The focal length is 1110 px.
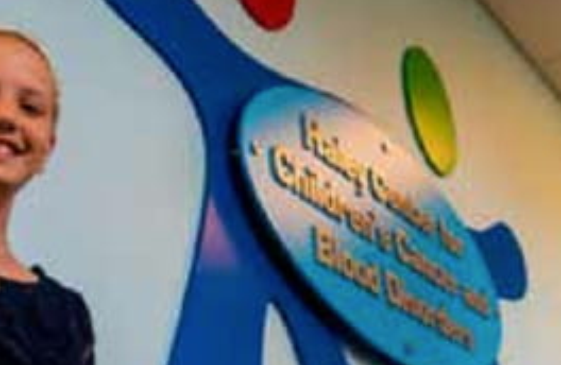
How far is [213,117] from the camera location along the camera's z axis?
1.89 metres

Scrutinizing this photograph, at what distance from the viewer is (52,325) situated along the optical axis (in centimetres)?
116

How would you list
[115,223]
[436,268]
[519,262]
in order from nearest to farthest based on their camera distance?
[115,223]
[436,268]
[519,262]

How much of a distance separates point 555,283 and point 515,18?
0.84 metres

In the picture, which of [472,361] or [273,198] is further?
[472,361]

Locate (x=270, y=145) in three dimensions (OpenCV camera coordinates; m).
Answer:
(-0.02, -0.07, 1.99)

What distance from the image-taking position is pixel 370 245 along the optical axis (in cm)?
225

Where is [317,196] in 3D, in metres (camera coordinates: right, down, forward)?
(0.07, 0.03, 2.10)

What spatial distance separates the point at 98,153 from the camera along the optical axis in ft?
5.22

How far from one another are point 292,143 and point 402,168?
0.53 metres

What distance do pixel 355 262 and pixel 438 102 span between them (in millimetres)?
931

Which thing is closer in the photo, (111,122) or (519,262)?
(111,122)

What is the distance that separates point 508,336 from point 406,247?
0.69m

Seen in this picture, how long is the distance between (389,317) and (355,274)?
5.6 inches

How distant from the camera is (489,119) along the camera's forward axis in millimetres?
3320

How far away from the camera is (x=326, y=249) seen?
2.05 m

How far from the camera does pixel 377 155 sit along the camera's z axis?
2.42 m

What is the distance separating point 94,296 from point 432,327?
3.56 feet

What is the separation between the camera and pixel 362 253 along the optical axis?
219cm

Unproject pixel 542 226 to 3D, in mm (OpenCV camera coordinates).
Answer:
(804, 137, 3495)

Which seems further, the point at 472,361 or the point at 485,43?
the point at 485,43

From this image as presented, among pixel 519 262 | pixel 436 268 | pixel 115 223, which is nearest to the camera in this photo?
pixel 115 223

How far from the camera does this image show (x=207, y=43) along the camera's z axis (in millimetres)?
1936
